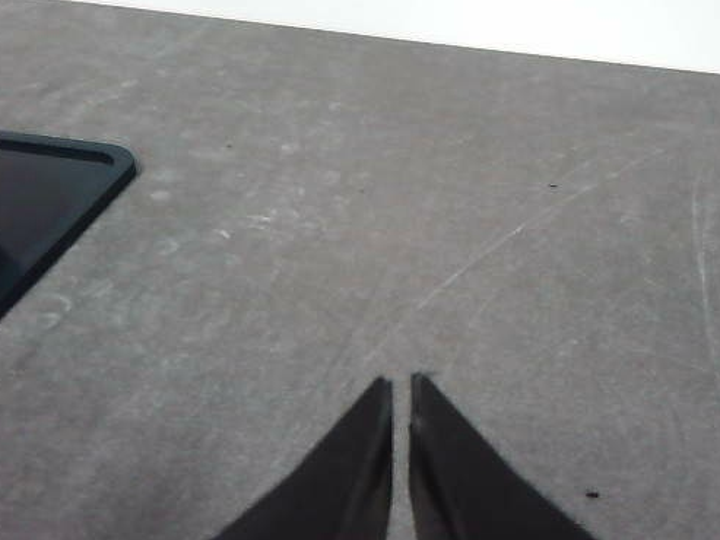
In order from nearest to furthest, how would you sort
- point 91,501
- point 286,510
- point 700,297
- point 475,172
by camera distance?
point 286,510 < point 91,501 < point 700,297 < point 475,172

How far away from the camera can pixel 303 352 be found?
0.304 meters

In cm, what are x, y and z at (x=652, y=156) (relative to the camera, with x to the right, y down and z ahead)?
(22.3, -8.7, 49.1)

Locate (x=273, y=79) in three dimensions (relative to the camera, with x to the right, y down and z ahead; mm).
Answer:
(-75, -166, 572)

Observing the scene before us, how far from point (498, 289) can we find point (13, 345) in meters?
0.230

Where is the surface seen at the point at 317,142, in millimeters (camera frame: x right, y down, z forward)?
(-31, -93, 477)

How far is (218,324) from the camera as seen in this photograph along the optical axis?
31.6 cm

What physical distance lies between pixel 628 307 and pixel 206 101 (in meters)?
0.354

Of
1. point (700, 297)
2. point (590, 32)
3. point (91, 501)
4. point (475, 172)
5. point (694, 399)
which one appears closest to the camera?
point (91, 501)

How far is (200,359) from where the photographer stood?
11.70 inches

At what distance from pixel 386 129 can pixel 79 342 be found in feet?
0.932

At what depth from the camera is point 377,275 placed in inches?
13.89

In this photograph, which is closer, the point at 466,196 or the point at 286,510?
the point at 286,510

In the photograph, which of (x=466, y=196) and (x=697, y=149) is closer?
(x=466, y=196)

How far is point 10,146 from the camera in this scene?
0.436 meters

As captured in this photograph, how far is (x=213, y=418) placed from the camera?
272 millimetres

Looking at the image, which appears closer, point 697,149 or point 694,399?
point 694,399

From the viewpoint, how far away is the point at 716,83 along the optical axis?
637mm

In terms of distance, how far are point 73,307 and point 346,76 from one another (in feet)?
1.156

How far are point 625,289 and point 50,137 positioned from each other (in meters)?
0.370

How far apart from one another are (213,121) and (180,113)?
2.9 centimetres

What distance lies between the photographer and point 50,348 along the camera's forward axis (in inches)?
11.76

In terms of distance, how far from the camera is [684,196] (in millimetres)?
443
